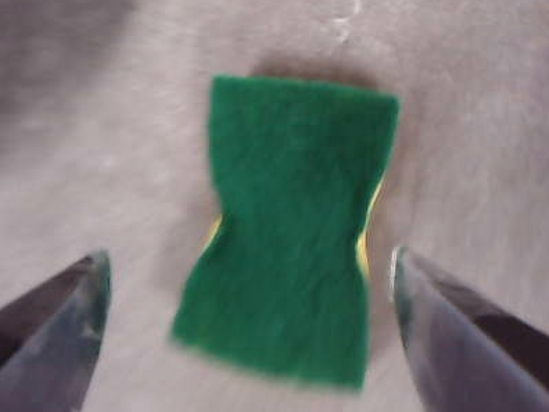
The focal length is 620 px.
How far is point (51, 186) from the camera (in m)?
0.27
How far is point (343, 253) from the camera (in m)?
0.21
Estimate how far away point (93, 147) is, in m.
0.26
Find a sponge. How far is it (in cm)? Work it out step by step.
Location: (275, 303)
Endpoints: (265, 373), (306, 82)
Span in the image = √((306 − 265)² + (373 − 82)²) = 294 px
Physical span ≈ 10.1 cm
Depth = focal length × physical span ÷ span in the image = 620 × 10.1 ÷ 294 = 21.3 cm
